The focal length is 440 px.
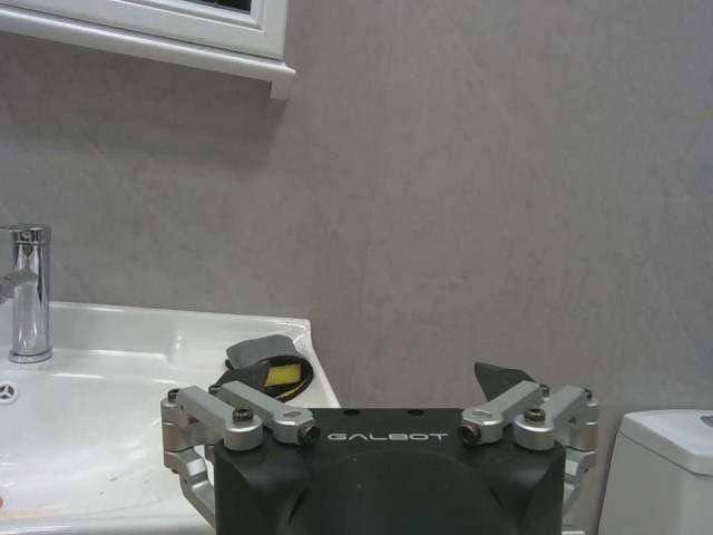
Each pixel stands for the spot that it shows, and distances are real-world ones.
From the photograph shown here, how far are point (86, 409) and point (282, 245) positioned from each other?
0.371m

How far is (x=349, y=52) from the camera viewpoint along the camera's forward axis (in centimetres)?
73.1

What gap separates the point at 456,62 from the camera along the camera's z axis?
771mm

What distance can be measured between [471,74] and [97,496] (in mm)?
854

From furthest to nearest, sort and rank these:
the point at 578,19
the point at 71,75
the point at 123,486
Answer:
1. the point at 578,19
2. the point at 71,75
3. the point at 123,486

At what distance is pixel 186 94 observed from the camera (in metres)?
0.685

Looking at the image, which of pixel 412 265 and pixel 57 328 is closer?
pixel 57 328

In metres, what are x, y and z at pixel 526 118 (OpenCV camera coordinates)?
(0.332, -0.286, 0.811)

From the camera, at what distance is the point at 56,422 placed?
0.572 m

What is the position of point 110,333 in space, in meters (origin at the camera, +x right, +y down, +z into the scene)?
(-0.375, 0.099, 0.678)

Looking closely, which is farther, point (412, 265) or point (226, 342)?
point (412, 265)

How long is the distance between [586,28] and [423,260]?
1.771 ft

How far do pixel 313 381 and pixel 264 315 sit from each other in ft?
0.722

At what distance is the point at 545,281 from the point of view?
0.863 m

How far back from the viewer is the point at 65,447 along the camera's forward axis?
22.24 inches

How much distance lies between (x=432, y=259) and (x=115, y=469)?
1.932 feet

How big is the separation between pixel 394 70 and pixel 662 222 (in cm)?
64.7

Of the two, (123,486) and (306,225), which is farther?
(306,225)

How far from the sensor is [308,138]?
0.734 meters

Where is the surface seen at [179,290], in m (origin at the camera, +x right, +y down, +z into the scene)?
(-0.282, 0.032, 0.720)

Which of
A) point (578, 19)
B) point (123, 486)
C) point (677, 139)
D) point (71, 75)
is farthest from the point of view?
point (677, 139)

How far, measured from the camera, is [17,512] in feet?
1.621

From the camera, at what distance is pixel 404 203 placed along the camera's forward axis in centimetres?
78.4
